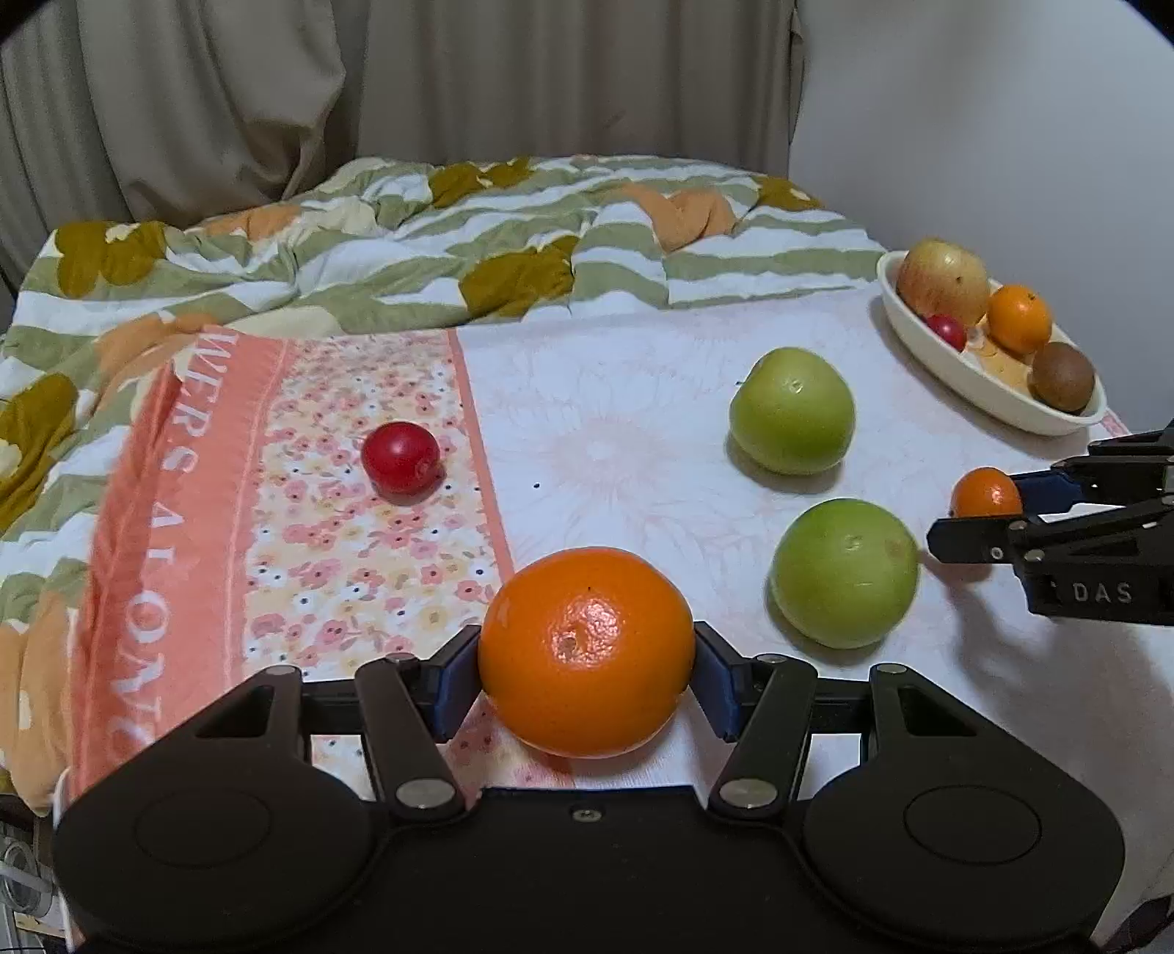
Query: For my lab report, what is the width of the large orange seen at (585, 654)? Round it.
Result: 0.05 m
